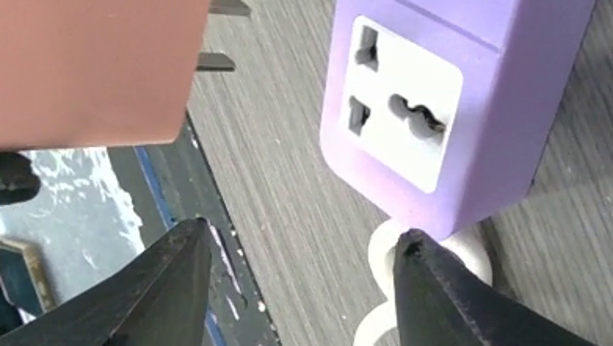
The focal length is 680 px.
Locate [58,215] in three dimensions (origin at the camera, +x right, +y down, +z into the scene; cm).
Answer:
(-18.9, 3.2, 52.1)

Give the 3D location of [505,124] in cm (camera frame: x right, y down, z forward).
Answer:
(4.3, -1.1, 14.7)

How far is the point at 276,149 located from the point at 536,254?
0.11 meters

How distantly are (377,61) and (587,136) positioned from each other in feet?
0.17

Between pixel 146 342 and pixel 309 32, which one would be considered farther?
pixel 309 32

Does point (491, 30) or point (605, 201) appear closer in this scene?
point (491, 30)

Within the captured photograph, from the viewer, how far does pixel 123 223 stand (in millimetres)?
411

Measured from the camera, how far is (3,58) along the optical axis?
10.3 centimetres

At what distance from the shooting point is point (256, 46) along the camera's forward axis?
25.0cm

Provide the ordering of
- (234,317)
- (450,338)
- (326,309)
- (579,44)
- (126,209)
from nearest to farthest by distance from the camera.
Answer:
(450,338)
(579,44)
(326,309)
(234,317)
(126,209)

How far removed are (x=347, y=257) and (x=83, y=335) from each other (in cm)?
17.0

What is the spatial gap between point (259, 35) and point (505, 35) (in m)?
0.13

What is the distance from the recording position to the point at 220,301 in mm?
349

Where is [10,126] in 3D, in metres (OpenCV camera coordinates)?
(-0.048, -0.008, 0.110)

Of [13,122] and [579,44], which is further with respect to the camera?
[579,44]

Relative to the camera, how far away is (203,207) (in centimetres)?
32.9

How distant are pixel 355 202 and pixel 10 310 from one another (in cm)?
101.6

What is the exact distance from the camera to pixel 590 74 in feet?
0.50

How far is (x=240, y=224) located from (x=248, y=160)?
0.04 metres

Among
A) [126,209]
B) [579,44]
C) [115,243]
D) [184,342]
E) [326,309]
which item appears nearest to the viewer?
[184,342]

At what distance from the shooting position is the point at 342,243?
24.8cm

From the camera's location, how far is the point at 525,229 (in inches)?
7.13

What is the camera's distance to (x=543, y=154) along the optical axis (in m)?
0.17
